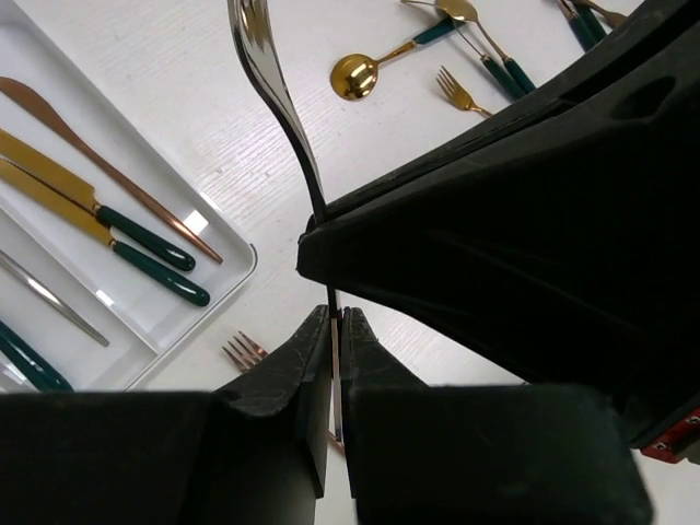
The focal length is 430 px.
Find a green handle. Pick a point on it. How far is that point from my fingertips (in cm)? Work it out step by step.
Where the fingertips would meet: pixel (336, 315), depth ≈ 14.9 cm
Green handle: pixel (156, 245), depth ≈ 33.4 cm
Ahead = object depth - fingertip depth = 33.4 - 14.9 = 18.5 cm
Right of the fingertips ≈ -14.8 cm
Down from the fingertips ≈ -3.4 cm
Distance = √(ahead² + right² + down²) = √(18.5² + (-14.8)² + (-3.4)²) = 23.9 cm
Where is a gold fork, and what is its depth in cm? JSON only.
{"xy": [457, 95], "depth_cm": 45.4}
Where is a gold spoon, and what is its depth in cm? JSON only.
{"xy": [608, 16], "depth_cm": 54.9}
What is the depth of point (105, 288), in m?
0.326
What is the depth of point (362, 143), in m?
0.416
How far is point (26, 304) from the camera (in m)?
0.307
